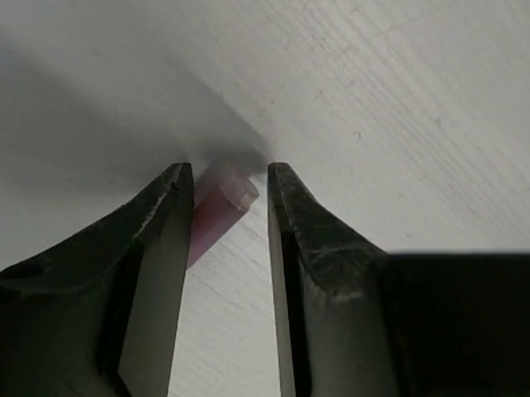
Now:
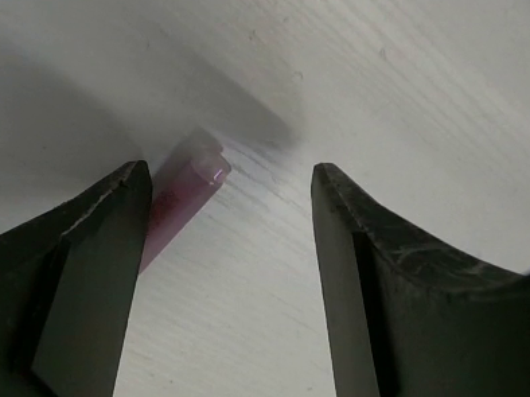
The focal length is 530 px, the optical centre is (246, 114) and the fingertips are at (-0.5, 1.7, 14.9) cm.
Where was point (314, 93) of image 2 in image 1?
[369, 152]
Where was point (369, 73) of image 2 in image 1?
[423, 139]
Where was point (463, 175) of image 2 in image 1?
[501, 244]
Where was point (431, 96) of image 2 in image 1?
[479, 166]
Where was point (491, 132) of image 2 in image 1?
out of view
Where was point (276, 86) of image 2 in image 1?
[334, 143]
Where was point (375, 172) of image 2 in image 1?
[418, 232]
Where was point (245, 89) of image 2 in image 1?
[304, 142]
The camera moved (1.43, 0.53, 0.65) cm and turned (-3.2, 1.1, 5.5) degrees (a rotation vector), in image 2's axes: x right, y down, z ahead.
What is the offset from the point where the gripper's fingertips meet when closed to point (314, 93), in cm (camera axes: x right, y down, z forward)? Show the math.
Match in image 1: (369, 152)
Lens distortion: small
Corrected for the turn = (369, 152) rotated by (3.2, -1.1, -5.5) degrees = (360, 111)
Shift in x = 360 - 314 = 46 px
Pixels from centre = 360 - 246 = 114 px
Depth = (focal length * move right - pixels from centre * move ahead) / shift = (530 * 1.43 - 114 * 0.65) / 46 = (757.9 - 74.1) / 46 = 683.8 / 46 = 14.9 cm
Right of the camera = (x - centre x) * depth / focal length = (314 - 246) * 14.9 / 530 = 1.9 cm
Down from the camera = (y - centre y) * depth / focal length = (93 - 114) * 14.9 / 530 = -0.6 cm
Offset = (right, down, depth) - fingertips = (1.9, -0.6, 14.9) - (-0.5, 1.7, 14.9) = (2.4, -2.3, 0.0) cm
Between the fingers? no
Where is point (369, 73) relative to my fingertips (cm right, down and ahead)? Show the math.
Match in image 1: (423, 139)
Lens distortion: small
Corrected for the turn = (423, 139) rotated by (3.2, -1.1, -5.5) degrees = (412, 93)
Shift in x = 412 - 369 = 43 px
Pixels from centre = 412 - 246 = 166 px
Depth = (focal length * move right - pixels from centre * move ahead) / shift = (530 * 1.43 - 166 * 0.65) / 43 = (757.9 - 107.9) / 43 = 650 / 43 = 15.1 cm
Right of the camera = (x - centre x) * depth / focal length = (369 - 246) * 15.1 / 530 = 3.5 cm
Down from the camera = (y - centre y) * depth / focal length = (73 - 114) * 15.1 / 530 = -1.2 cm
Offset = (right, down, depth) - fingertips = (3.5, -1.2, 15.1) - (-0.5, 1.7, 14.9) = (4.0, -2.9, 0.2) cm
Between the fingers? no
